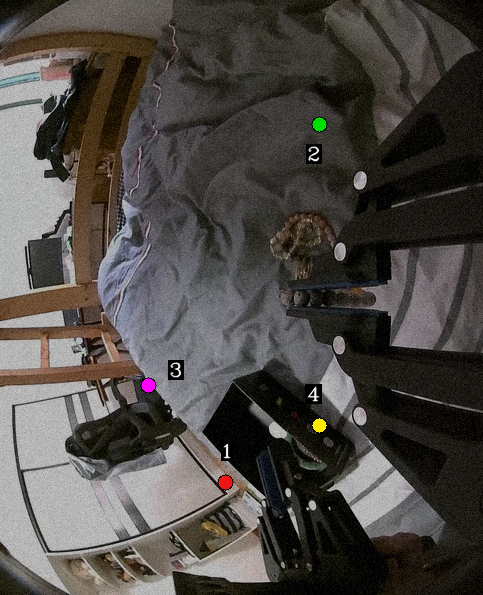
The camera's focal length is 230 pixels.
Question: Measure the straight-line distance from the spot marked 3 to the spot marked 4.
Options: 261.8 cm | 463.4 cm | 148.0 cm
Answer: 148.0 cm

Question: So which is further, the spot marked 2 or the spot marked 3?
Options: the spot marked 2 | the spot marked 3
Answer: the spot marked 3

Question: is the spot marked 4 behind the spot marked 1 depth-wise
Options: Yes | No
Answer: No

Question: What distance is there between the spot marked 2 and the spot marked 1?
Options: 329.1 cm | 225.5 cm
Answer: 225.5 cm

